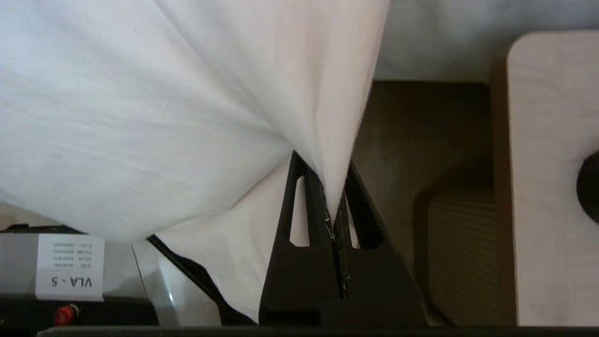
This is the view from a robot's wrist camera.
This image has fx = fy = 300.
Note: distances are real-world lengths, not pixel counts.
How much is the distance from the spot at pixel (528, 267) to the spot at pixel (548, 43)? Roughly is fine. approximately 144 mm
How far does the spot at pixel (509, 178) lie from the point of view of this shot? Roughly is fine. approximately 194 mm
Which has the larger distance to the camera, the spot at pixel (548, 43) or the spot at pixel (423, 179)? the spot at pixel (423, 179)
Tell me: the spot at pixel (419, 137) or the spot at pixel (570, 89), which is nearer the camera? the spot at pixel (570, 89)
